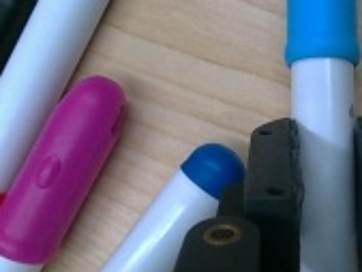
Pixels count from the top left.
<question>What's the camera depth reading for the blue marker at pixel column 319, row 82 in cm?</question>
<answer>8.4 cm</answer>
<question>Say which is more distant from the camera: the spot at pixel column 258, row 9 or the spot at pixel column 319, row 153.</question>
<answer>the spot at pixel column 258, row 9</answer>
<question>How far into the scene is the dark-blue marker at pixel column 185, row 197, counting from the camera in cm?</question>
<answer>10.7 cm</answer>
